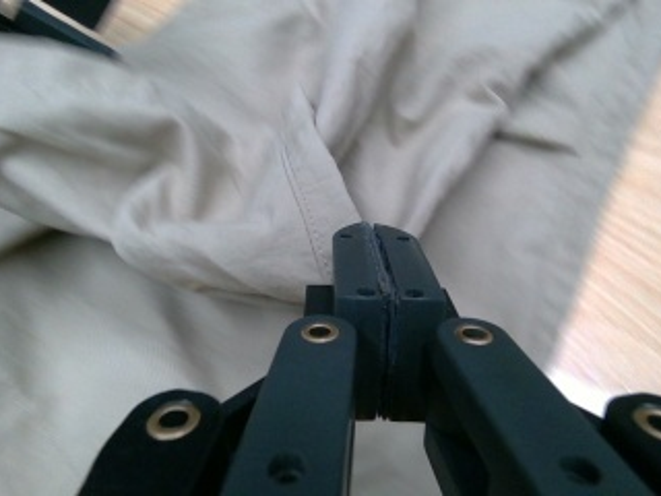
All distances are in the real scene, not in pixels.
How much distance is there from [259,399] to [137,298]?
0.401 ft

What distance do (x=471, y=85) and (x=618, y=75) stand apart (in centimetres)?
8.4

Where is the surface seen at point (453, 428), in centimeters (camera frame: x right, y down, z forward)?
(2.0, 2.9, 7.2)

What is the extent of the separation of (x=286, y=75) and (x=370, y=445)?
0.162 metres

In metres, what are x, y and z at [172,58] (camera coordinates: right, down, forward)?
(-0.074, -0.089, 0.211)

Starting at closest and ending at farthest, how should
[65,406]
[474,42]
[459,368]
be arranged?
[459,368] < [65,406] < [474,42]

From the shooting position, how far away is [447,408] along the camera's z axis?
0.242 feet

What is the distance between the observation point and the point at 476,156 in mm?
188

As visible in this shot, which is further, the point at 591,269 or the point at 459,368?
the point at 591,269

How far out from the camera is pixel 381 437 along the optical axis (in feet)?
0.391

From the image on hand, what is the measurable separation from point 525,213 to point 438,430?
4.84 inches

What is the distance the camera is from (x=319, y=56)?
21.0 cm

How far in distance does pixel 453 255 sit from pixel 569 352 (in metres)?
0.050

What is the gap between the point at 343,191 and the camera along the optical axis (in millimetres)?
169

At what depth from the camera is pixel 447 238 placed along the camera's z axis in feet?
0.563

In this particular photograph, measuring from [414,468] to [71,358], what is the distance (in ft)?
0.374

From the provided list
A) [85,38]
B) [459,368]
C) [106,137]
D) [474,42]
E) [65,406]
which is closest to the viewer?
[459,368]

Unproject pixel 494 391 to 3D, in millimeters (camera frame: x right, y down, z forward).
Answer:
(22, 20, 61)

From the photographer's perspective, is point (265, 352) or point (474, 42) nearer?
point (265, 352)

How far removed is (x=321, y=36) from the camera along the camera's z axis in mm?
214

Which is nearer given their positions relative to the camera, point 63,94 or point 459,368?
point 459,368

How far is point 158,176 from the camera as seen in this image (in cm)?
17.0

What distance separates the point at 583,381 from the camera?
141mm
